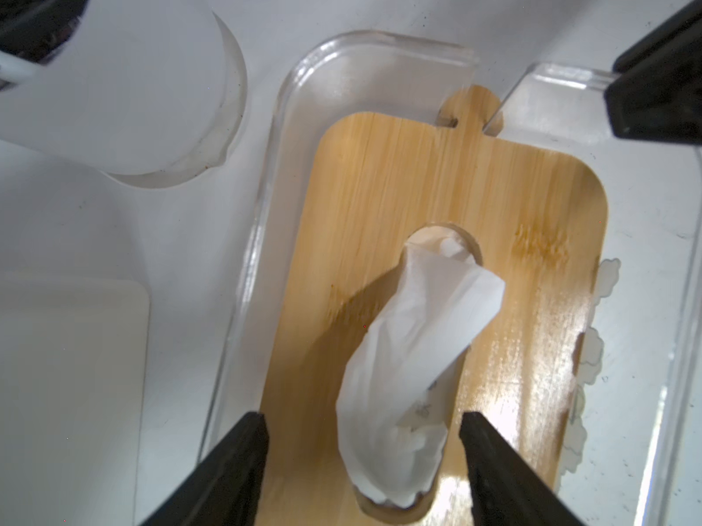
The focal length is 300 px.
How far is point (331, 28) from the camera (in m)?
0.197
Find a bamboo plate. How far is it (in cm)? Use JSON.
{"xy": [400, 174], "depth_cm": 10.8}
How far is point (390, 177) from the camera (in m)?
0.108
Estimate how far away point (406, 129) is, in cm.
10.8
